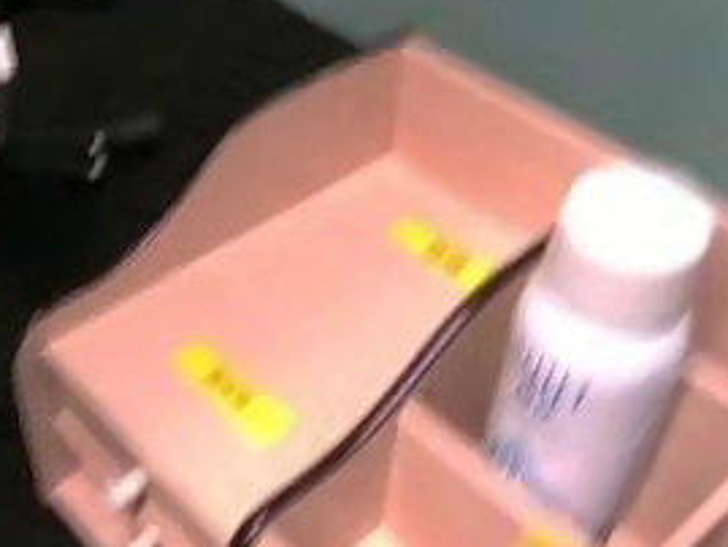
Question: how much farther is the point at (244,90) compared to the point at (631,25)
A rough figure will do.
Answer: approx. 9 cm

Question: Please tell me the depth of the point at (96,98) as seen from the camera. A rough figure will do.
Answer: approx. 61 cm

Question: Is it more than 40 cm from the camera to the point at (93,25)? (Y/N)
Answer: Y

Question: How much more distant than the point at (144,123) is the point at (250,93)? A rough figure will do.
Answer: approx. 23 cm

Question: Find the depth of the point at (726,456). A rough figure will do.
Answer: approx. 32 cm

Question: Please determine how far apart the point at (96,98) and the point at (726,456) are. A rough figure will do.
Answer: approx. 42 cm

